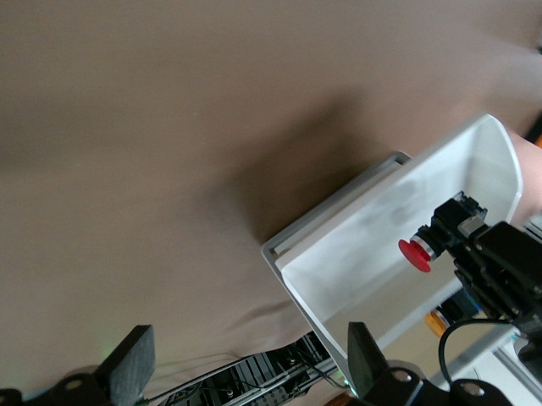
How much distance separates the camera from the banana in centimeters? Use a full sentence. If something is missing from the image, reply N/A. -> N/A
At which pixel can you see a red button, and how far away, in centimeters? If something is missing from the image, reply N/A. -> <417, 255>, 36.7 centimetres
